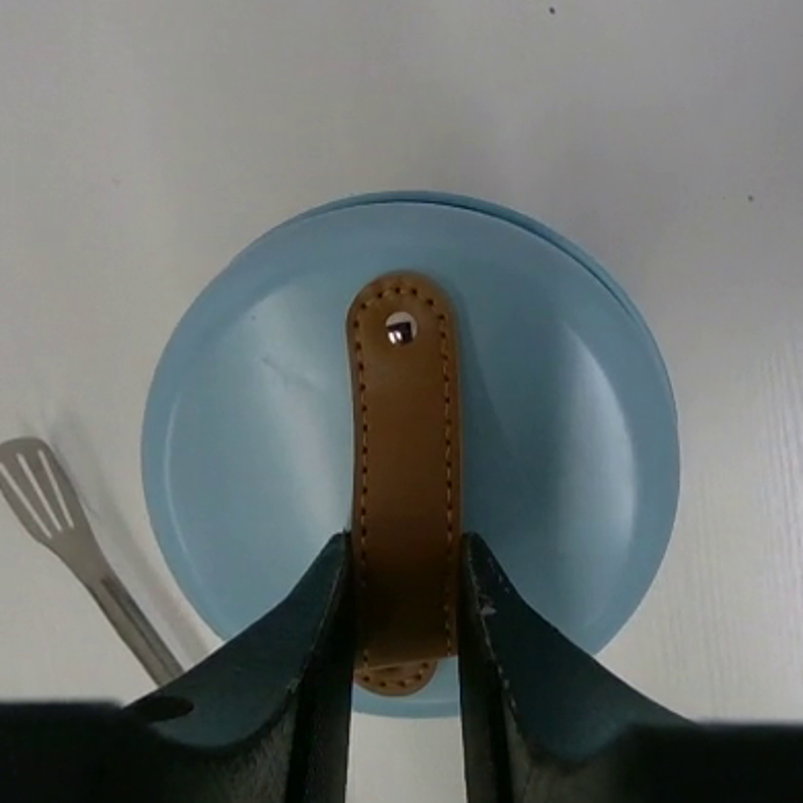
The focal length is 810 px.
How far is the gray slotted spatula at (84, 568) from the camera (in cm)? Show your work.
Real size ~ 14.9 cm
Edge pixels: (9, 441), (150, 677)
Size in pixels = sqrt((150 - 9)**2 + (677 - 441)**2) = 275 px
Distance from the camera = focal length * real size / size in pixels = 810 * 14.9 / 275 = 43.9 cm
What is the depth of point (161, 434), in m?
0.159
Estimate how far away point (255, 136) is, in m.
0.375
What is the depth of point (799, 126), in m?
0.320
